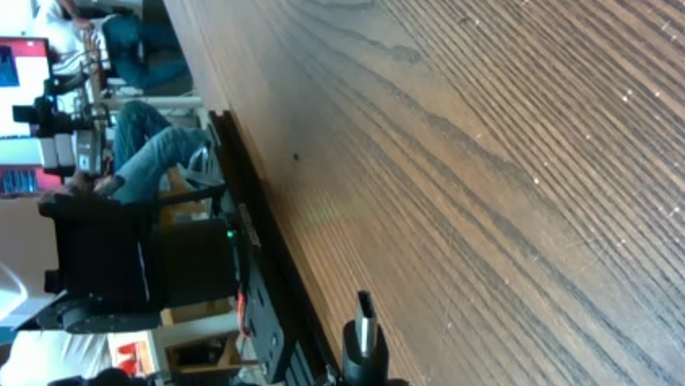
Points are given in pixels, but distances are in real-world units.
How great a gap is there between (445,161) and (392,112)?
4.7 centimetres

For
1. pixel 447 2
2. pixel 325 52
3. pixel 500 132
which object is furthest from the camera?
pixel 325 52

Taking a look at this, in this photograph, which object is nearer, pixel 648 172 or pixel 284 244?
pixel 648 172

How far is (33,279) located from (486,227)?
25.1 cm

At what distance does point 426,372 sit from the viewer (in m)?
0.245

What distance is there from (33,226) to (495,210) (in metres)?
0.258

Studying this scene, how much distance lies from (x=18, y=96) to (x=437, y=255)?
2725 millimetres

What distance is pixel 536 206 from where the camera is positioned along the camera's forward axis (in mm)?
175

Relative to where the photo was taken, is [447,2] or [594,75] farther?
[447,2]

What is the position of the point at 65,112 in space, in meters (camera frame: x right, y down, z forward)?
(-1.183, -0.343, 2.346)

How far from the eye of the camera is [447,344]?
0.228 metres

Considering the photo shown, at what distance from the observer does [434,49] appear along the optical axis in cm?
22.0

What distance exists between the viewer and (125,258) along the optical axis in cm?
34.2

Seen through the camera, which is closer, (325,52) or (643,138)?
(643,138)

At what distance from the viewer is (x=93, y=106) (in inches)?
94.13

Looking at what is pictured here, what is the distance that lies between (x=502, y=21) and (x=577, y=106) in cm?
4.5

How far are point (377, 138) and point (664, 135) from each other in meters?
0.152

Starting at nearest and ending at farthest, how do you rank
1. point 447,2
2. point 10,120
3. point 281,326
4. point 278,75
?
point 447,2
point 281,326
point 278,75
point 10,120

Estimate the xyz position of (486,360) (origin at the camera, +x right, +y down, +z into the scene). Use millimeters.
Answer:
(58, 67, 205)

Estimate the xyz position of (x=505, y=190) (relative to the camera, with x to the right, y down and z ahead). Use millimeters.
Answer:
(60, -1, 188)

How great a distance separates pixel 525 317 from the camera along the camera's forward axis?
0.184 m

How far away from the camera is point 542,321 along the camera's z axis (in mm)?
176

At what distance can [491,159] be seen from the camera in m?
0.194
